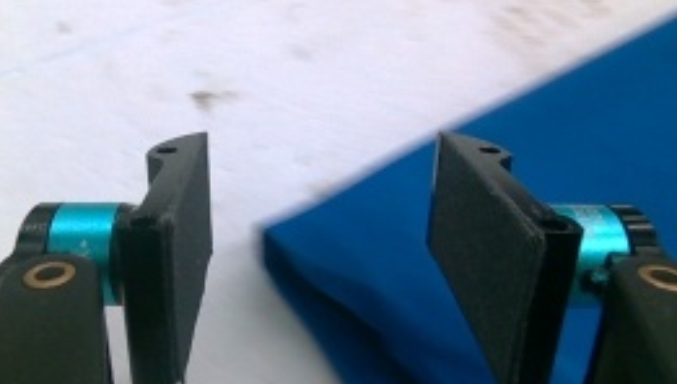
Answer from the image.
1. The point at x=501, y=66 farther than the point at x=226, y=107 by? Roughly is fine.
0.04 m
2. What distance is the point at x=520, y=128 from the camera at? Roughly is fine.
0.19 m
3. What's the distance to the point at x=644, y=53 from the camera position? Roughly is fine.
0.23 m
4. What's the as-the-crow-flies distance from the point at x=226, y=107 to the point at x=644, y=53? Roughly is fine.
0.16 m
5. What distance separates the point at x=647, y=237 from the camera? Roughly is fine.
0.09 m
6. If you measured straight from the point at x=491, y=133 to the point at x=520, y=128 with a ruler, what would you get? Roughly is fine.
0.01 m
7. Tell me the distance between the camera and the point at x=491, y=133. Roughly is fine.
0.19 m
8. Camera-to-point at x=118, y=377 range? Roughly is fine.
0.12 m
